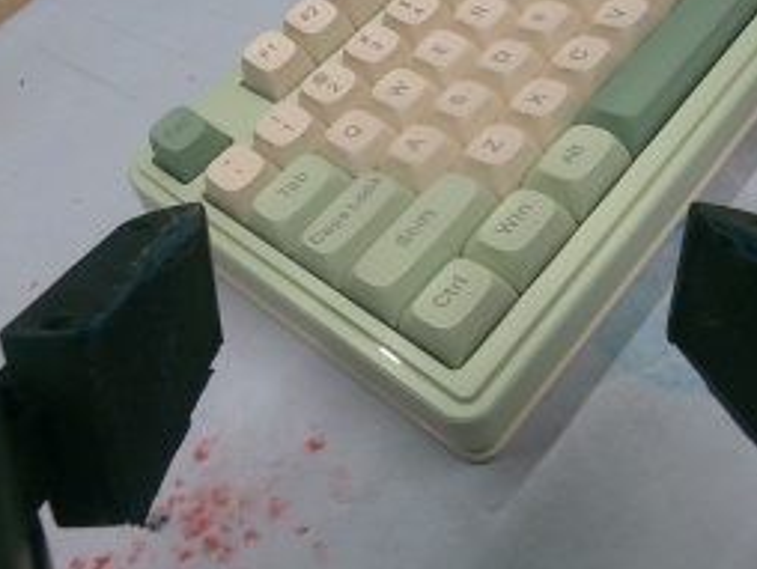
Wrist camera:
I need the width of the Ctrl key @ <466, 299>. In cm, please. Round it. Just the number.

2

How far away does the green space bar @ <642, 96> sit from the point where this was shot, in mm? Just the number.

161

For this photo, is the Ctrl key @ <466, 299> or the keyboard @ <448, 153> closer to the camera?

Ctrl key

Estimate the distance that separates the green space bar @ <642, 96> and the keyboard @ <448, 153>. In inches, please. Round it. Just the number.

2

